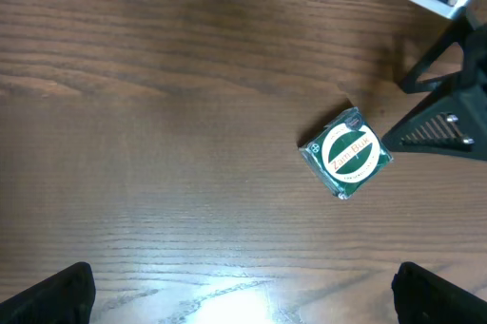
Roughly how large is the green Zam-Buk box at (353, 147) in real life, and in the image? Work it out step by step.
Physical span ≈ 6.4 cm
Edges: (319, 177), (372, 132)
Span in pixels = √((372 - 319)² + (177 - 132)²) = 70 px
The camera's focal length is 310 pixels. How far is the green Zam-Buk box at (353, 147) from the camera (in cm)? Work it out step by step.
Distance = focal length × physical span / span in pixels = 310 × 6.4 / 70 = 28.3 cm
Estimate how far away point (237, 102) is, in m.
0.295
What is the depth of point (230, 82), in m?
0.293
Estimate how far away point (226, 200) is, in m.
0.296
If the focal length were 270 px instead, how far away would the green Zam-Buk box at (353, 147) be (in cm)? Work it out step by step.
Distance = focal length × physical span / span in pixels = 270 × 6.4 / 70 = 24.7 cm
